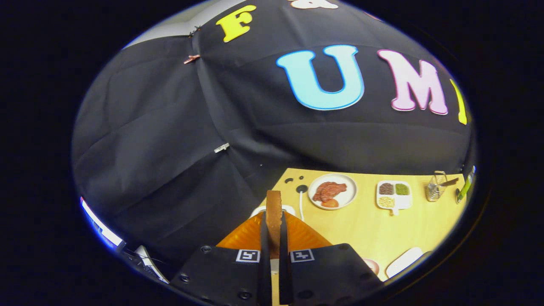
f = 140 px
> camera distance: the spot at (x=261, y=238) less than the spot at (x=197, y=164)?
yep
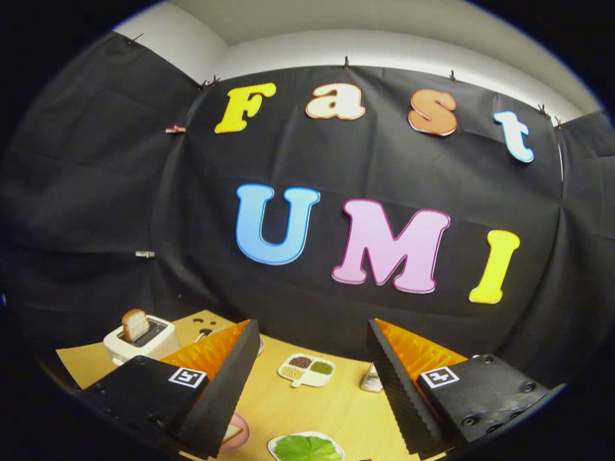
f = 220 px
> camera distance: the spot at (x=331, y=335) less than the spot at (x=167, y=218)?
yep
